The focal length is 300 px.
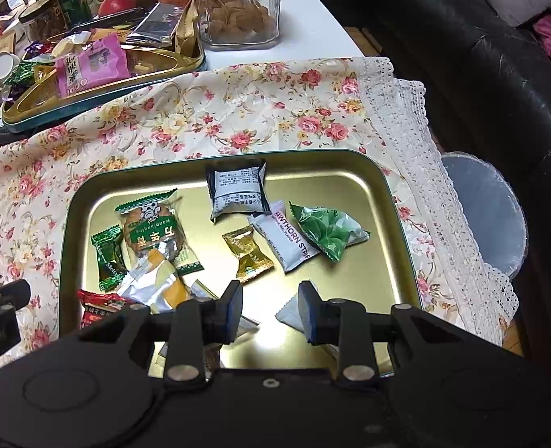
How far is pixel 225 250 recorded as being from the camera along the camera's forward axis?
262 mm

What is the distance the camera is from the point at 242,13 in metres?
0.340

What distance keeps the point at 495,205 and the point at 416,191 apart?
22.1 centimetres

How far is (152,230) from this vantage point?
24.3cm

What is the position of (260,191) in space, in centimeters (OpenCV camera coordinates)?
(-1.3, -2.9, 26.6)

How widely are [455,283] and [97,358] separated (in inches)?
11.68

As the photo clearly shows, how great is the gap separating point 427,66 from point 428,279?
62.4 cm

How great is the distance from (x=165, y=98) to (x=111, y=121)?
6.9 centimetres

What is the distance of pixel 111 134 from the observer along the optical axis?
307mm

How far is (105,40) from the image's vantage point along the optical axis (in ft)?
0.922

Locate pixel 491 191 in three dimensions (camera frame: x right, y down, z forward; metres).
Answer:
(0.345, -0.048, 0.385)

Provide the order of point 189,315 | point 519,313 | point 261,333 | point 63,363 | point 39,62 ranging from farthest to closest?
point 519,313, point 39,62, point 261,333, point 189,315, point 63,363

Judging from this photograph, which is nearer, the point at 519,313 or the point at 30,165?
the point at 30,165

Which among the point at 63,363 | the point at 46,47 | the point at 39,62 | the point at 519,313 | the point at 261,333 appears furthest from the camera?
the point at 519,313

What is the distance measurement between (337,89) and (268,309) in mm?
275

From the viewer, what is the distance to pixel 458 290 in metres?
0.251

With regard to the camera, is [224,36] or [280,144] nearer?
[280,144]

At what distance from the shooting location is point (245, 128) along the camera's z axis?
1.056 ft

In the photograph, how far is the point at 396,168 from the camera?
12.12 inches

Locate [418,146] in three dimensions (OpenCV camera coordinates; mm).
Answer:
(169, -90, 317)

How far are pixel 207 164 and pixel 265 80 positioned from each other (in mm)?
137

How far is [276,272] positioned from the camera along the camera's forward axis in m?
0.256

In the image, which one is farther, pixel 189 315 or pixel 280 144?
pixel 280 144
